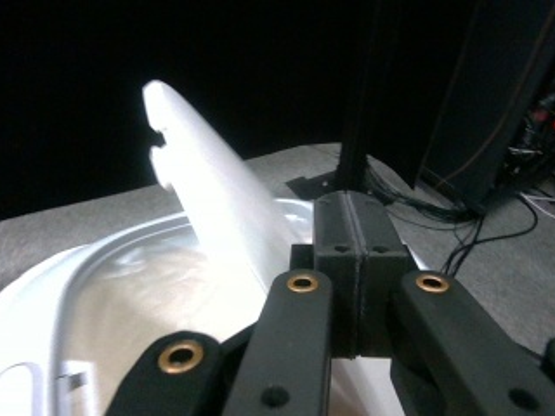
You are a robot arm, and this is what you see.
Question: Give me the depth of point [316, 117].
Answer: Around 1.56 meters

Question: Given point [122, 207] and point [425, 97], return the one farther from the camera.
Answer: Point [122, 207]

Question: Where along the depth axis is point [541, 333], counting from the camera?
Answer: Around 1.11 meters

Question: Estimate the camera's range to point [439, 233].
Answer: Around 1.46 meters

